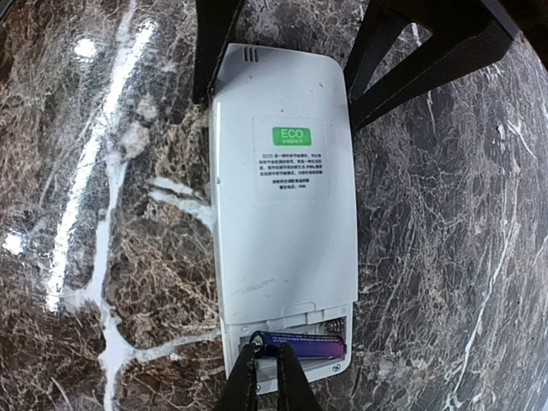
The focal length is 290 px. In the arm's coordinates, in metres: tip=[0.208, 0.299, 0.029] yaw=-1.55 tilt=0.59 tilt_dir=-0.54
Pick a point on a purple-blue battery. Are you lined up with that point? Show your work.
Purple-blue battery: at (311, 347)
Going straight down, the gripper lands at: (267, 354)
Error right in the image ≈ 0.018 m
Error up in the image ≈ -0.001 m
Image right, in the arm's axes = (cos(yaw), sin(yaw)) = (cos(-1.55), sin(-1.55)) = (0.021, -1.000)
Image up, in the arm's axes = (-sin(yaw), cos(yaw)) = (1.000, 0.021)
Move = error right × image right + error up × image up = 0.018 × (0.021, -1.000) + (-0.001) × (1.000, 0.021) = (-0.001, -0.018) m
Target = tip + move = (0.208, 0.299) + (-0.001, -0.018) = (0.207, 0.281) m
Length of the move = √((-0.001)² + (-0.018)²) = 0.018 m
Lined up (within 0.02 m)? 0.018 < 0.02, so yes
